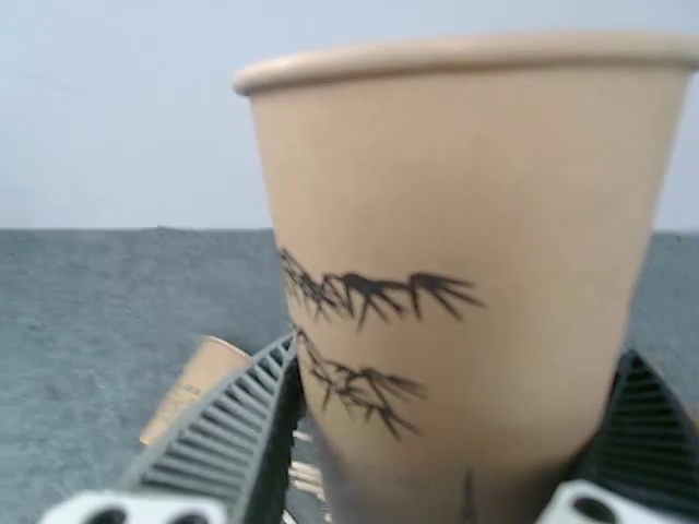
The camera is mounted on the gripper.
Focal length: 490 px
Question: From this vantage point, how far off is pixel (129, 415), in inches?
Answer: 15.8 inches

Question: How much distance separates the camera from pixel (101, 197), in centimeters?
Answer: 48.5 centimeters

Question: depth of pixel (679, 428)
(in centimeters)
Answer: 8.2 centimeters

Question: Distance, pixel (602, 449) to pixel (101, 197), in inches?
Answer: 19.8 inches

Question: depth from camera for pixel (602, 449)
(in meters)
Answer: 0.080 meters

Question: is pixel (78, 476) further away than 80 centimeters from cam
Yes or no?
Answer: No

